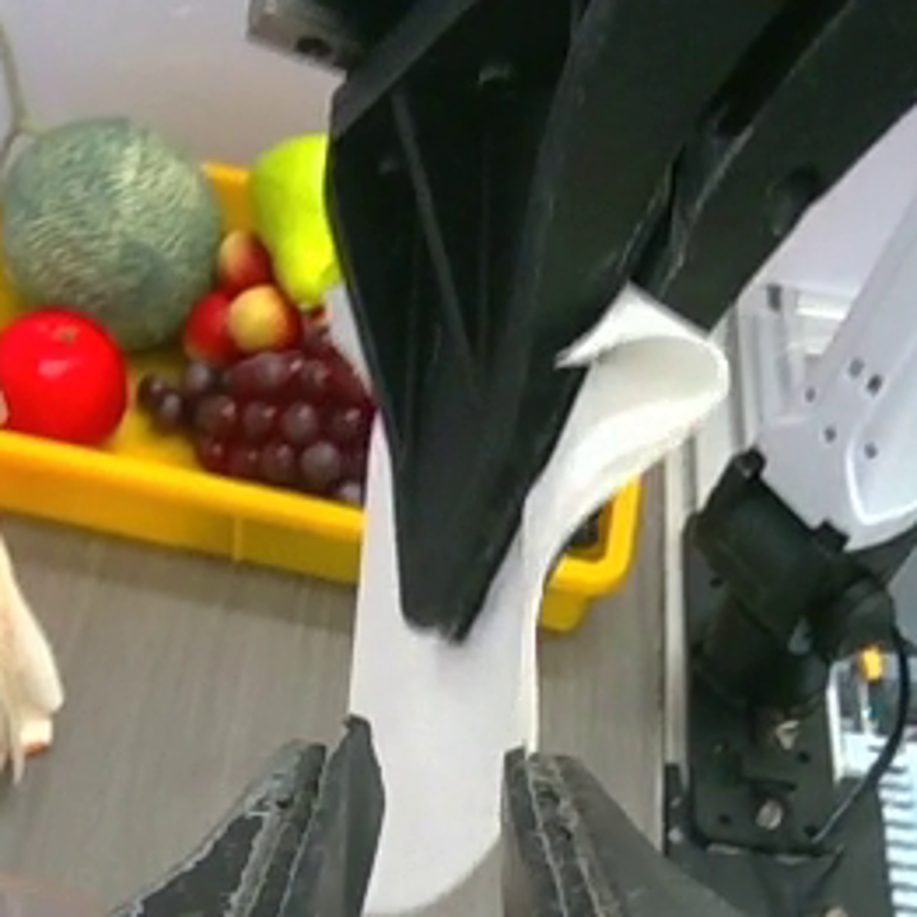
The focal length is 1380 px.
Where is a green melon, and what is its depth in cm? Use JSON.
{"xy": [113, 229], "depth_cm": 68.2}
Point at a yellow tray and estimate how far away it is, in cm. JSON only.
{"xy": [145, 491], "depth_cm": 64.5}
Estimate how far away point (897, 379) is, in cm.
51.1
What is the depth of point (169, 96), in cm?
79.5
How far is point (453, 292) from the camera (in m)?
0.204
